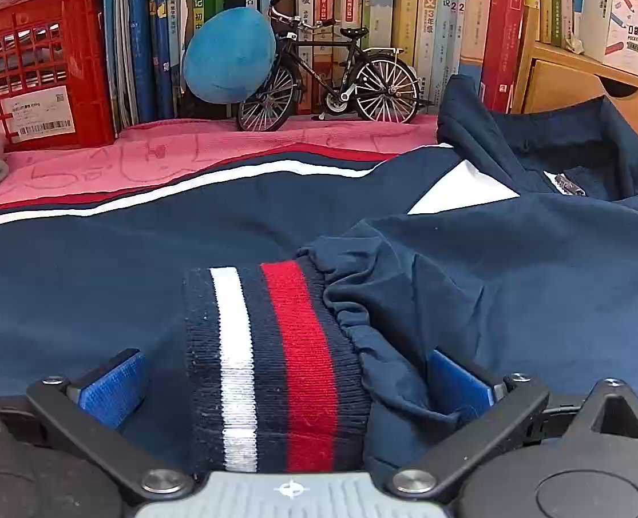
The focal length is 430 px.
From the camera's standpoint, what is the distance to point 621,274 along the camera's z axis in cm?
18.1

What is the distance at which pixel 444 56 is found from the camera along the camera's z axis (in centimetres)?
35.4

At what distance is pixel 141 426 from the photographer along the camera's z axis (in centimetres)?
11.8

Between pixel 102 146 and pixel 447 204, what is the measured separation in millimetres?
256

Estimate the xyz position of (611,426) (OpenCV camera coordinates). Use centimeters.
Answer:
(6.9, 3.9, 7.7)

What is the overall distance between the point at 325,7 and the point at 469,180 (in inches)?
7.93

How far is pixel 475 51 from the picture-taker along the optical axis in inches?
13.67

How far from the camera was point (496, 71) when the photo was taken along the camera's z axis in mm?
341

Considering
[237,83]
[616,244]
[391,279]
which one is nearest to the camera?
[391,279]

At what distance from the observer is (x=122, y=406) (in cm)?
10.7

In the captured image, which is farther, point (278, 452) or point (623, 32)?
point (623, 32)

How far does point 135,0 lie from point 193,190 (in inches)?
7.09

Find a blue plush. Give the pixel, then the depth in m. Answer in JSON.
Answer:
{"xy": [229, 55], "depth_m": 0.270}

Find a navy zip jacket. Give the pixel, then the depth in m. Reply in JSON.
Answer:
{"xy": [35, 295], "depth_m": 0.158}

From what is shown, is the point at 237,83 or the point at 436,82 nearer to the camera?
the point at 237,83

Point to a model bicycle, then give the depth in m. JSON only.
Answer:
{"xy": [332, 78], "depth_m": 0.338}

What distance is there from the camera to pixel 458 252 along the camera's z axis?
0.187 meters

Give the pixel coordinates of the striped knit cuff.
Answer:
[275, 370]

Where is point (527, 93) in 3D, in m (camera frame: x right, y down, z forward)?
(0.199, -0.154, 0.348)

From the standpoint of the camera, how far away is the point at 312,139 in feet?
1.003

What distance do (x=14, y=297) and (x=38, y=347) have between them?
0.040 meters
